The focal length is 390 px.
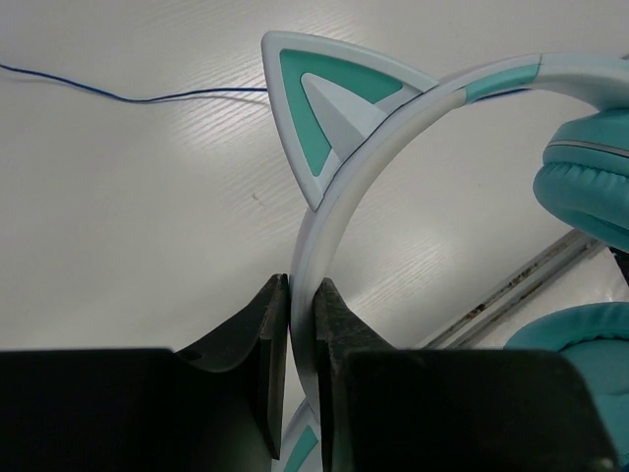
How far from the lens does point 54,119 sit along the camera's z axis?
0.921 ft

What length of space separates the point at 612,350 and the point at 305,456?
0.449 ft

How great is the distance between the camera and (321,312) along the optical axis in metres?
0.105

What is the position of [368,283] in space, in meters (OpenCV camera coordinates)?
(0.045, 0.037, 0.342)

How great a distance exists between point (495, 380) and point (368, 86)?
9.8cm

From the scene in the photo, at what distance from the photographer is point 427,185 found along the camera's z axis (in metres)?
0.355

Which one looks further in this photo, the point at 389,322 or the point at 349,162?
the point at 389,322

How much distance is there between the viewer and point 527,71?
0.111 m

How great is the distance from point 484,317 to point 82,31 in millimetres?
417

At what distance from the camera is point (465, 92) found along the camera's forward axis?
0.365ft

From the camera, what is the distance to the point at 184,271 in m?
0.304

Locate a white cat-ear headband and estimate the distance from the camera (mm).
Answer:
(344, 167), 114 mm

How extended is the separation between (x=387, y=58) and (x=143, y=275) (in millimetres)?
255

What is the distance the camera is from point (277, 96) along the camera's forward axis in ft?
0.366

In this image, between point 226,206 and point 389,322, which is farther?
point 389,322

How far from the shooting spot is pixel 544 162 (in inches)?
5.67

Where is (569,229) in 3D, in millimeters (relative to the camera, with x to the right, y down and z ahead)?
(261, -12, 394)

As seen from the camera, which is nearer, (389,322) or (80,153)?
(80,153)
